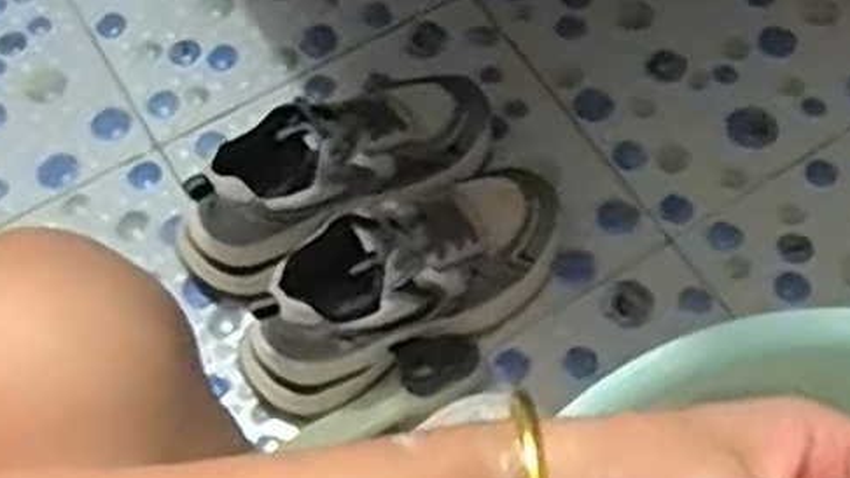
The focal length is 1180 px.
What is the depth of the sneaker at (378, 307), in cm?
83.9
